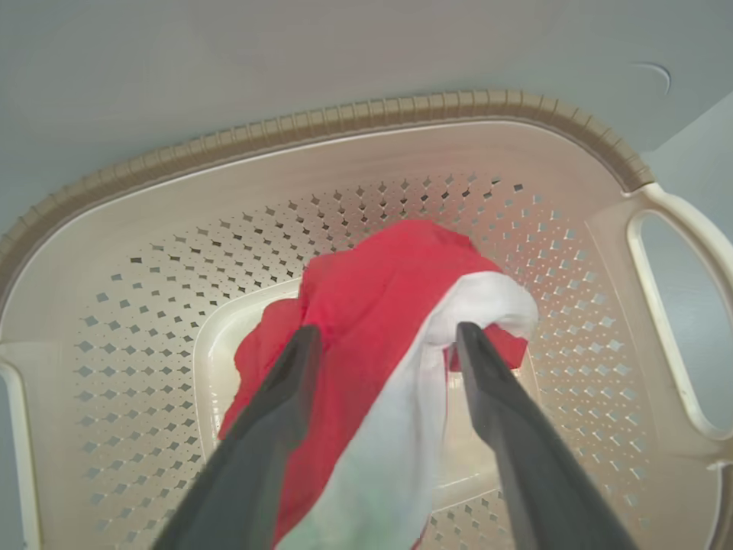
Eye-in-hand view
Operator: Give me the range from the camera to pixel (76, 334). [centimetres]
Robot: 16.9
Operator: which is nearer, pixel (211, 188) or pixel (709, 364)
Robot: pixel (211, 188)
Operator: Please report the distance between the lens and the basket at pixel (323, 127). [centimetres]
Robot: 14.3
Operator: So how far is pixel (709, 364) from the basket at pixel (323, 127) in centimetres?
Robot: 30.7
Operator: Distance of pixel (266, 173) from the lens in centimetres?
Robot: 15.5
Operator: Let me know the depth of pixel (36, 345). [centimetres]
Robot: 15.2
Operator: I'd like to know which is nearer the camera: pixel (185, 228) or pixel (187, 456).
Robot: pixel (185, 228)
